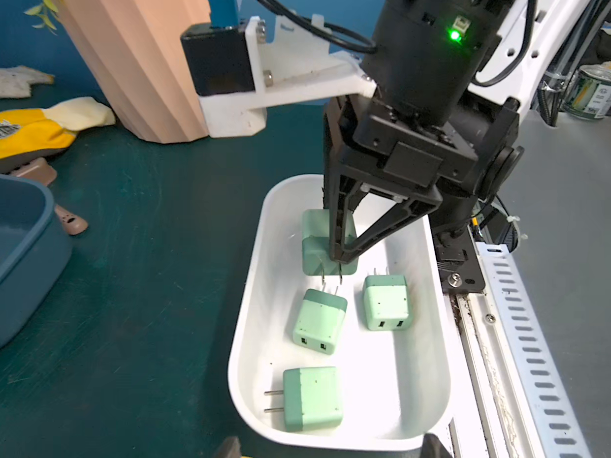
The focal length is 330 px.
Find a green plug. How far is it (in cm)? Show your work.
Position in the image: (384, 287)
Endpoints: (364, 303), (407, 301)
Apparent size = sqrt((407 - 364)^2 + (303 - 301)^2) = 43 px
Physical size ≈ 4.0 cm
Depth = focal length * physical size / apparent size = 330 * 4.0 / 43 = 30.7 cm
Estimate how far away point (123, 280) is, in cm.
32.3
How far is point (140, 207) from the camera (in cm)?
37.7
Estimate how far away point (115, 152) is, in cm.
42.7
